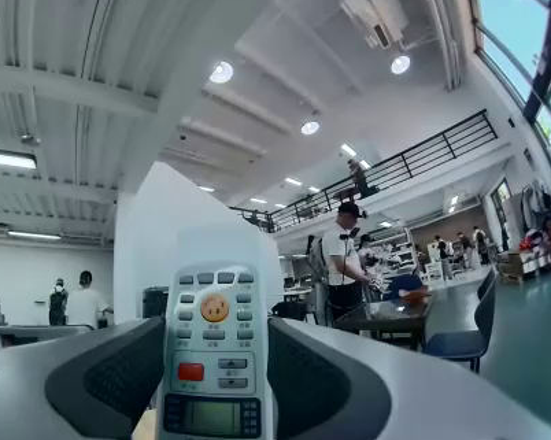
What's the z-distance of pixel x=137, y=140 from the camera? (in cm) about 161.2 cm
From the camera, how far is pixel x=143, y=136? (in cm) about 153.2 cm
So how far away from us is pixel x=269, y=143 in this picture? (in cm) about 771.3 cm
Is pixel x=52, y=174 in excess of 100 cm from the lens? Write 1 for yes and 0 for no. 1
